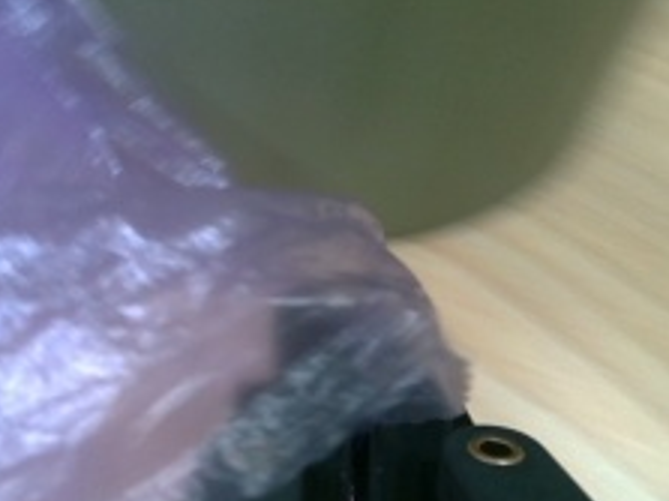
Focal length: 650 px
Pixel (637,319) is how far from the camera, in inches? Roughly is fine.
6

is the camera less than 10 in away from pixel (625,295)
Yes

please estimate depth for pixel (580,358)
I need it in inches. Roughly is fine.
6

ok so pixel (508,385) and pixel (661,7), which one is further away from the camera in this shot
pixel (661,7)

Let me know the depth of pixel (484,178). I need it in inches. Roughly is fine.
7

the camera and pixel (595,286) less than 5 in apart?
No

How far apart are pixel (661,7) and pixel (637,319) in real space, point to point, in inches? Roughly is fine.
5

